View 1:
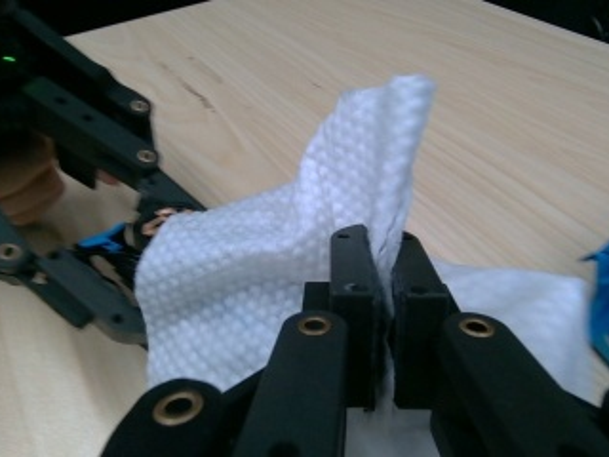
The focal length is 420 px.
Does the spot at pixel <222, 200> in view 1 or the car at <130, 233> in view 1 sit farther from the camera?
The spot at pixel <222, 200> in view 1
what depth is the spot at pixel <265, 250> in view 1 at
~11 centimetres
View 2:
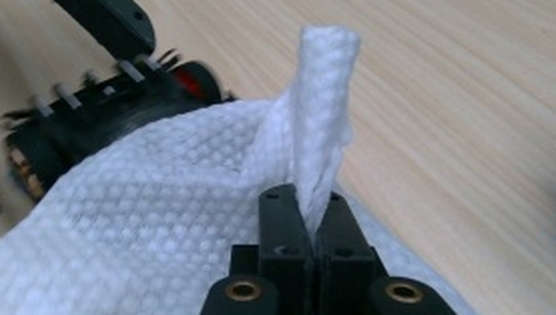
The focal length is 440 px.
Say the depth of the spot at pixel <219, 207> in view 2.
~11 centimetres
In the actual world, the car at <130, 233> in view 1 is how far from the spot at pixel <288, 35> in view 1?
~30 centimetres
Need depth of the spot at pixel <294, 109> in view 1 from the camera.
~30 centimetres
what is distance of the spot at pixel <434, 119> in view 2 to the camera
~20 centimetres
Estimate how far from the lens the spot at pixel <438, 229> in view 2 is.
~16 centimetres
